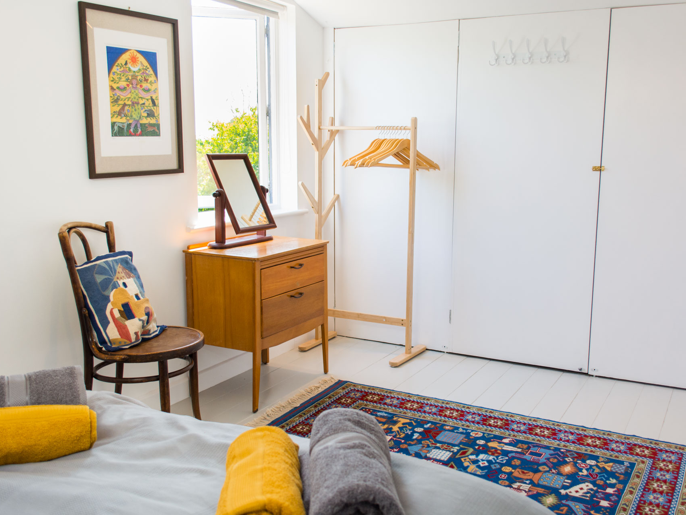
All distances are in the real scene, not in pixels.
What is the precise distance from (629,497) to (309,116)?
8.45 feet

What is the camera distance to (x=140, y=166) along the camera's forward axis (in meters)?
2.66

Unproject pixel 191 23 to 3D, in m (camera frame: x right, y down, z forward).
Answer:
(-0.70, -1.08, 2.86)

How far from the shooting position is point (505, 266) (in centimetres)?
349

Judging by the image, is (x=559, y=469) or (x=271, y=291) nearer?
(x=559, y=469)

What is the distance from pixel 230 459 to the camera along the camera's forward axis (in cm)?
126

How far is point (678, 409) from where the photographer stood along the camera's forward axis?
9.45 feet

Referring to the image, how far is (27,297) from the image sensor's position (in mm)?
2229

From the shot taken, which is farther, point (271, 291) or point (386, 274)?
point (386, 274)

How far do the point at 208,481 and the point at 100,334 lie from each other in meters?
1.15

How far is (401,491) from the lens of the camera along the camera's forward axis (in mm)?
1175

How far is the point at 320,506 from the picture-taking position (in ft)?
3.17

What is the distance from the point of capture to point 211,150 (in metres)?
3.22

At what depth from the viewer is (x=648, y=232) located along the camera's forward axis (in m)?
3.13

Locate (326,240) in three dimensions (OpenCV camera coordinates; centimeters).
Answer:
(-10, -10, 358)

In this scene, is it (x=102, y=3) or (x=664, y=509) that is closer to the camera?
(x=664, y=509)

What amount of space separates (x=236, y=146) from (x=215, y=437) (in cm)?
223

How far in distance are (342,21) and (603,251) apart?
2006mm

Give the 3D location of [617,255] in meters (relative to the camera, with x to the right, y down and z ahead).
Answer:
(1.44, -0.01, 3.21)

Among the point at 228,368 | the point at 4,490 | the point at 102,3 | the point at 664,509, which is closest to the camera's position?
the point at 4,490

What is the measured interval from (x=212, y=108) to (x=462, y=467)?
2.12 metres

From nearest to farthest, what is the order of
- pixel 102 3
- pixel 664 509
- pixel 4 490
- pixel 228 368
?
1. pixel 4 490
2. pixel 664 509
3. pixel 102 3
4. pixel 228 368

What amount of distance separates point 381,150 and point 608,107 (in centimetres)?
119
